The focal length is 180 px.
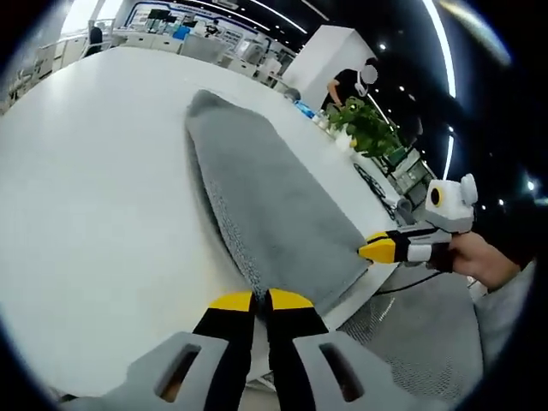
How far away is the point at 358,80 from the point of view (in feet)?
4.05

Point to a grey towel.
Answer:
(265,197)

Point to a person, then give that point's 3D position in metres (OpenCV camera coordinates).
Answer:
(351, 81), at (0.789, -1.201, 1.281)

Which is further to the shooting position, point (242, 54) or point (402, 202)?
point (242, 54)

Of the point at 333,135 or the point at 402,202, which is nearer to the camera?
the point at 402,202

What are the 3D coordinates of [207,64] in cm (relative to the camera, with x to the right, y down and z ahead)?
(-30.7, -72.1, 66.1)

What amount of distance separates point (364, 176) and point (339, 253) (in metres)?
0.65

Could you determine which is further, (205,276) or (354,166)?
(354,166)

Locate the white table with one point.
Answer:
(86, 188)

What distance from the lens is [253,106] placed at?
1.586 feet

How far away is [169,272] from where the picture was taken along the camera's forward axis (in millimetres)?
113

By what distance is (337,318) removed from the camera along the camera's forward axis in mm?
168

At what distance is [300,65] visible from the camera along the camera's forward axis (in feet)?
8.90

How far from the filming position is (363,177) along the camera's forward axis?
2.290ft

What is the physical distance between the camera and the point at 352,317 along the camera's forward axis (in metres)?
0.18

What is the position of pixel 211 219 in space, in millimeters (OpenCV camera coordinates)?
(-53, 11, 165)

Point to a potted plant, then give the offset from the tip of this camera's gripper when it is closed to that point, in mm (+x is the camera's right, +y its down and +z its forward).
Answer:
(364, 128), offset (432, -405, 551)

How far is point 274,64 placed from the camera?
2.54 m

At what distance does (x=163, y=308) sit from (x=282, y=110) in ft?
2.43

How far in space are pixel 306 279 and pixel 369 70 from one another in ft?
6.33

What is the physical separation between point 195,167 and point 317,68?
342.5 centimetres
